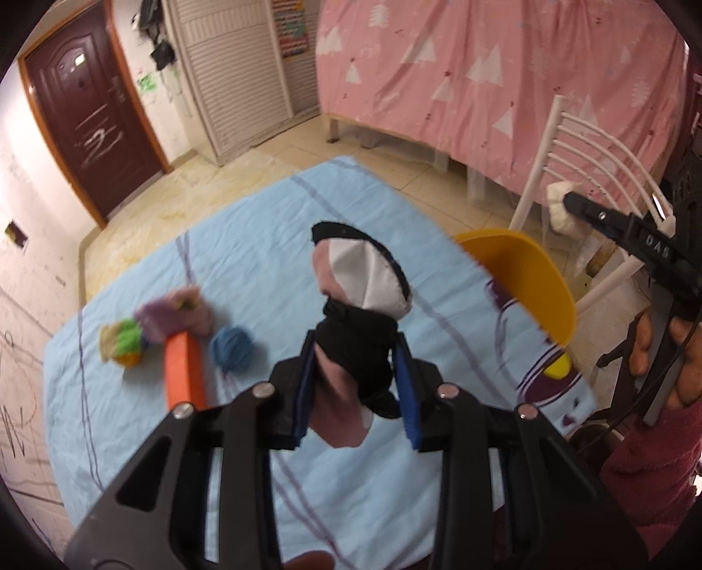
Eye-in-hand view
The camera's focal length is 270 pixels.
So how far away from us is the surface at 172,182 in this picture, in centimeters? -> ~179.7 centimeters
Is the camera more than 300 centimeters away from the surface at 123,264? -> nope
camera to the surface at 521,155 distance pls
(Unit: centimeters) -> ~98.0 centimeters
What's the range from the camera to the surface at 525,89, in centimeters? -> ~78.6 centimeters
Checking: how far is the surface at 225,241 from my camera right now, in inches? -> ~10.5 inches
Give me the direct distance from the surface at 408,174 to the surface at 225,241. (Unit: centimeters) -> ~145.4 centimeters
